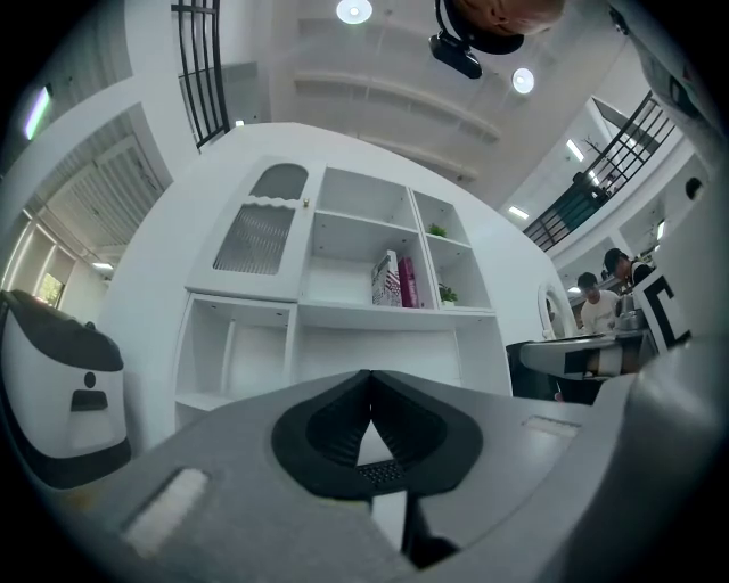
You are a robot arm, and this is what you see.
The segment joining the surface at (275, 372) and the surface at (465, 152) has a length of 544.6 centimetres.
The segment joining the surface at (411, 261) and the surface at (381, 159) has a length of 133.9 centimetres.
The segment joining the surface at (443, 179) and the surface at (437, 233) has a length of 131.7 centimetres.
Of the surface at (411, 261) and the surface at (275, 372), the more distant from the viewpoint is the surface at (411, 261).
In this photo, of the surface at (381, 159) and the surface at (437, 233), the one closer to the camera is the surface at (437, 233).
